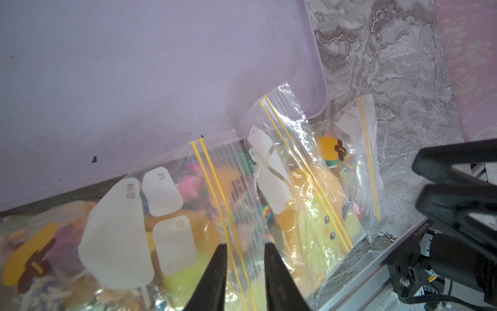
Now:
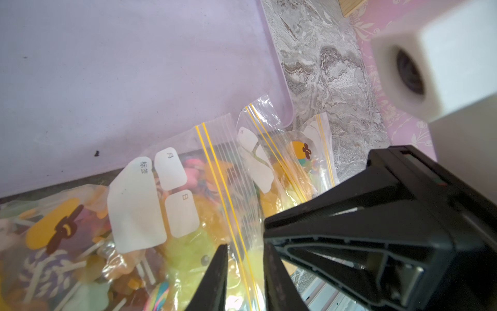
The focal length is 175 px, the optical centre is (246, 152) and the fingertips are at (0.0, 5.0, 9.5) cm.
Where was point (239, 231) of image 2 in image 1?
[241, 259]
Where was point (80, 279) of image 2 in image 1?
[69, 307]
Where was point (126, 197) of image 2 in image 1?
[107, 229]
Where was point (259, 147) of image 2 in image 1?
[274, 154]
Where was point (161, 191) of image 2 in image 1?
[150, 218]
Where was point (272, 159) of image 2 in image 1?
[290, 165]
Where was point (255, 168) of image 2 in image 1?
[266, 181]
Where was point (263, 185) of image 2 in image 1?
[275, 205]
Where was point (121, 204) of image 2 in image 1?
[100, 238]
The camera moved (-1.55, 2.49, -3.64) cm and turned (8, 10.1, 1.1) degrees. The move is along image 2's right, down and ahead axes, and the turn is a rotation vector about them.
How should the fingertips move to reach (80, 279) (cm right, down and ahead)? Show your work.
In image 1: (69, 307)
Lens distortion: small
Corrected for the turn = (69, 307) rotated by (-8, -10.1, -1.1) degrees = (-50, 417)
Parallax in y = 417 - 279 = 138 px
Pixels from centre = 417 - 152 = 265 px
Depth = (focal length * move down - pixels from centre * move ahead) / parallax = (175 * 2.49 - 265 * (-3.64)) / 138 = (435.75 - (-964.6)) / 138 = 1400.35 / 138 = 10.1 cm
Right of the camera ≈ -9.6 cm
Down from the camera ≈ 6.9 cm
From the fingertips = (right, down, depth) - fingertips = (-9.6, 6.9, 10.1) - (0.0, 5.0, 9.5) = (-9.6, 1.9, 0.6) cm
Would the fingertips close on that exact spot? no
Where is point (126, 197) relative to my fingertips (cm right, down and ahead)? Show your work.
In image 1: (107, 229)
Lens distortion: small
Corrected for the turn = (107, 229) rotated by (-8, -10.1, -1.1) degrees = (33, 283)
Parallax in x = 33 - 126 = -93 px
Pixels from centre = 33 - 246 = -213 px
Depth = (focal length * move right - pixels from centre * move ahead) / parallax = (175 * (-1.55) - (-213) * (-3.64)) / (-93) = (-271.25 - 775.32) / (-93) = -1046.57 / (-93) = 11.3 cm
Right of the camera ≈ -7.8 cm
Down from the camera ≈ 2.7 cm
From the fingertips = (right, down, depth) - fingertips = (-7.8, 2.7, 11.3) - (0.0, 5.0, 9.5) = (-7.8, -2.3, 1.8) cm
Would the fingertips close on that exact spot? no
